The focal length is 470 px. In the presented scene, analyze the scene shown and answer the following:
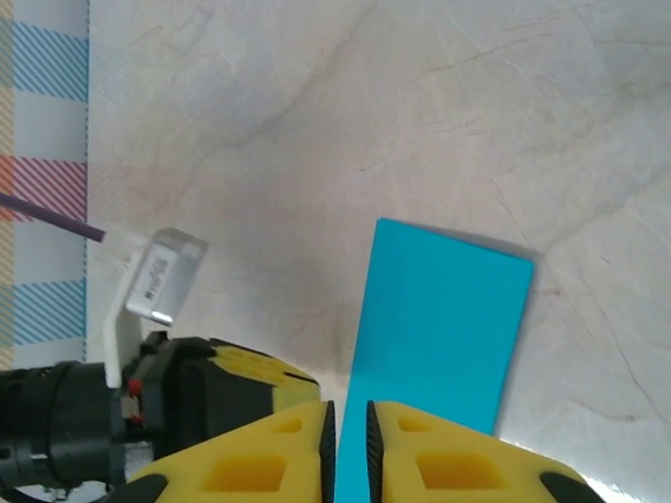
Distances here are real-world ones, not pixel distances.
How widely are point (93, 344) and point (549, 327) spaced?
612mm

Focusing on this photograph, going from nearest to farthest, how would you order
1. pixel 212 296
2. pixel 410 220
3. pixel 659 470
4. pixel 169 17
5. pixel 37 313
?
pixel 659 470 < pixel 410 220 < pixel 212 296 < pixel 169 17 < pixel 37 313

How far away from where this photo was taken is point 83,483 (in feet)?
0.782

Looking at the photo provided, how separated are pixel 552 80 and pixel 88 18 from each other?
0.692m

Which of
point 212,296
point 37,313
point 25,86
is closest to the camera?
point 212,296

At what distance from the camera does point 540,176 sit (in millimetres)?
199

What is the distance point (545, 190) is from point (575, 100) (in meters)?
0.038

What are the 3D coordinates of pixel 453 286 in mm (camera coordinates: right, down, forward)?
(59, 17, 231)

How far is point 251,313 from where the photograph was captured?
1.179 ft

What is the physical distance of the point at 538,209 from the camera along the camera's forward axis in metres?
0.200

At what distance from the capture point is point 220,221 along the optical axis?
388 millimetres

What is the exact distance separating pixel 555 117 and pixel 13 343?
28.67 inches

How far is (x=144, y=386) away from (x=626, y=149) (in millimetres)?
220

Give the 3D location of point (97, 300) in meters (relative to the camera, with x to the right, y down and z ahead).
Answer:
(-0.314, 0.065, 0.615)

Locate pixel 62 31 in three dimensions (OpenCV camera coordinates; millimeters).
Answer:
(-376, -304, 638)

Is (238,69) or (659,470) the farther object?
(238,69)

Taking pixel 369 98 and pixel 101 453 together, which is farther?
pixel 369 98

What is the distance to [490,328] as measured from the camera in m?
0.216

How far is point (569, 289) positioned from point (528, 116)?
7.7cm

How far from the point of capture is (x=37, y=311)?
0.660 m

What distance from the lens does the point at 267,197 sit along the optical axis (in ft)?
1.116

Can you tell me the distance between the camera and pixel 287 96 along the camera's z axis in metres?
0.321

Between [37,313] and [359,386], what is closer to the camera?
[359,386]
